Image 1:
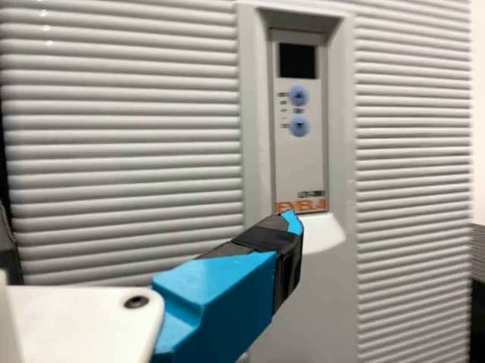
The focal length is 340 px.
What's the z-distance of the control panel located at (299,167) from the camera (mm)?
Close to 225 mm.
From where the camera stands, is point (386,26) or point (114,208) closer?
Point (114,208) is closer to the camera.
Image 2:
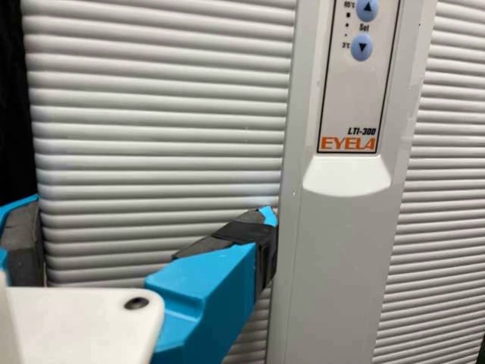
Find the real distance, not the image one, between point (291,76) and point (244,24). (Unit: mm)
The distance is about 34 mm.
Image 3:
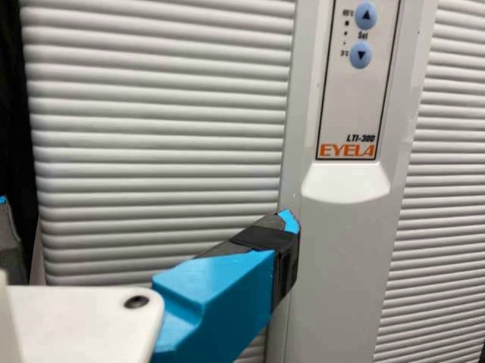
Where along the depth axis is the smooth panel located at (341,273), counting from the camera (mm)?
Roughly 215 mm.
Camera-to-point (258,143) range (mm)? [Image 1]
Maybe 213 mm.
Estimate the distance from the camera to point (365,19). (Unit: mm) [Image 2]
I'd say 182 mm.
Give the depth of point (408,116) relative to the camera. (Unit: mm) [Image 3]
It's roughly 202 mm from the lens.
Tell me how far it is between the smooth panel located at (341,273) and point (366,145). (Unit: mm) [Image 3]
Best guess: 81 mm.
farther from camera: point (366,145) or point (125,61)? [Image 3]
Point (366,145) is farther.
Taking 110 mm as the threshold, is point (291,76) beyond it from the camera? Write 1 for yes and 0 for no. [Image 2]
1
